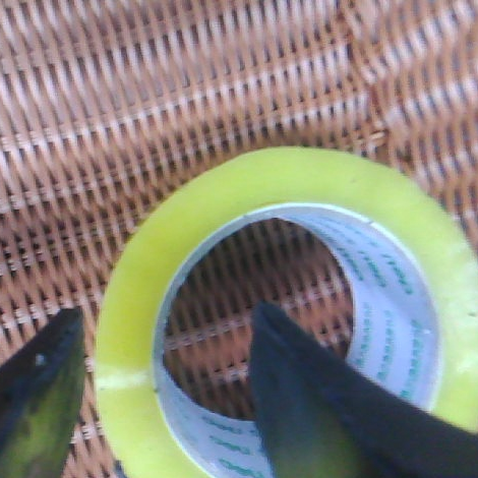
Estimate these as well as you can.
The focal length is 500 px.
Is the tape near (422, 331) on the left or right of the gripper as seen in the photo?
Hmm, right.

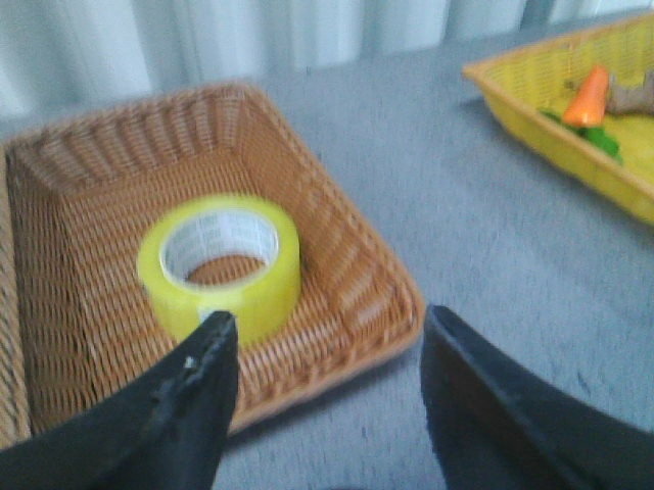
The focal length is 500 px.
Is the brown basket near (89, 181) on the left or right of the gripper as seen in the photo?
Hmm, left.

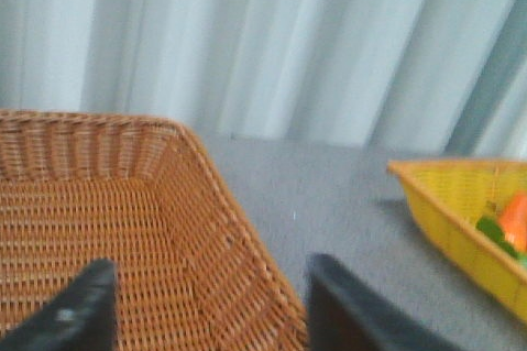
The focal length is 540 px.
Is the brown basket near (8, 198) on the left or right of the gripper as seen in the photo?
Hmm, left.

